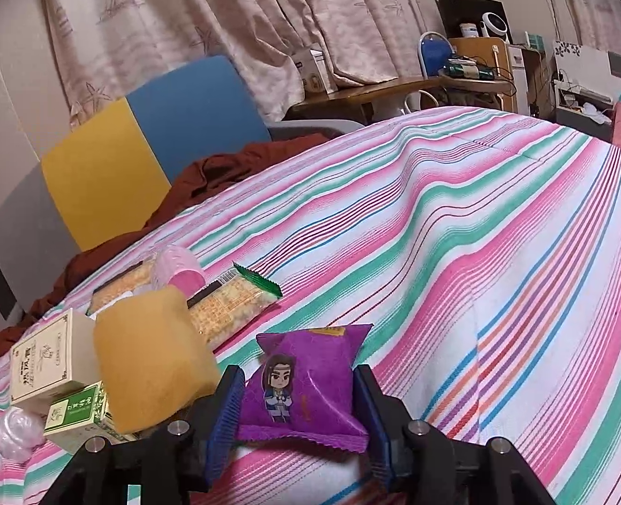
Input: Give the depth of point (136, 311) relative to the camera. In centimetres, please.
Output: Around 12.7 centimetres.
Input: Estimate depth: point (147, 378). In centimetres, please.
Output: Depth: 10.6 centimetres.
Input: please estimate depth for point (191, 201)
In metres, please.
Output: The camera is 0.500 metres from point (191, 201).
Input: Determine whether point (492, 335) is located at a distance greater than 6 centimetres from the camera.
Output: yes
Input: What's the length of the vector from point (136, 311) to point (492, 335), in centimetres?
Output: approx 17.6 centimetres
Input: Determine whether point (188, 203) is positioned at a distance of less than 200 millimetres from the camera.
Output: no
